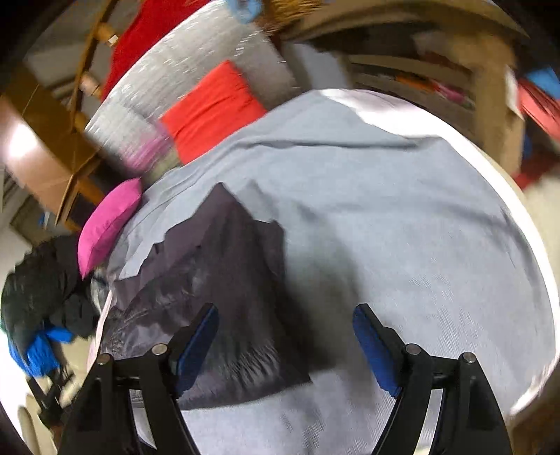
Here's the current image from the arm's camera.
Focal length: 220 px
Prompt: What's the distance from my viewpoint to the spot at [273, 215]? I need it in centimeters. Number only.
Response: 32.2

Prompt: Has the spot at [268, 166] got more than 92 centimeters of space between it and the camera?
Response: No.

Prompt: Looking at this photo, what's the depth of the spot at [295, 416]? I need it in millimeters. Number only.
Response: 158

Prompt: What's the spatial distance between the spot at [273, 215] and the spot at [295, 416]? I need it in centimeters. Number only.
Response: 26.6

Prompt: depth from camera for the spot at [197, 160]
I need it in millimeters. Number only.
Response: 651

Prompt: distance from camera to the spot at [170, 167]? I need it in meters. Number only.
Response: 0.990

